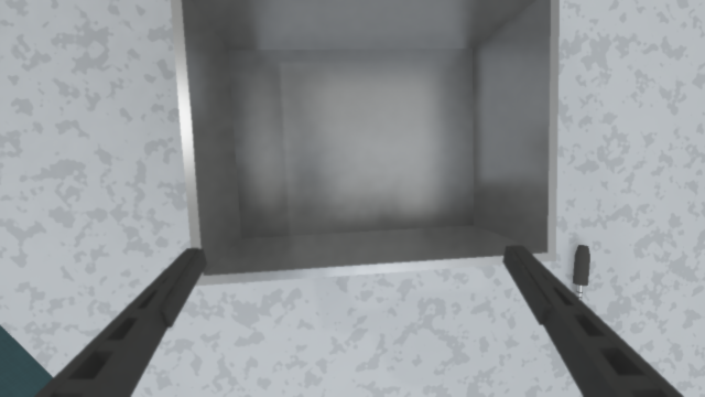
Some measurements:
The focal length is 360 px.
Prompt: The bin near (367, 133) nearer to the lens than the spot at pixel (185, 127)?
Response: No.

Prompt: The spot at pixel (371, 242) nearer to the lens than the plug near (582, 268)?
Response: Yes.

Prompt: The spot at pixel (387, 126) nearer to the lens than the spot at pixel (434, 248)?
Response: No.

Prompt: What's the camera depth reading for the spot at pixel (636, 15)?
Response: About 24.6cm.

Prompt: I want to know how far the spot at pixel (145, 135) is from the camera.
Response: About 22.1cm.

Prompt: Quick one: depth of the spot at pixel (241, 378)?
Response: About 24.0cm.

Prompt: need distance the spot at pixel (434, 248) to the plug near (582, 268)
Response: About 13.6cm.

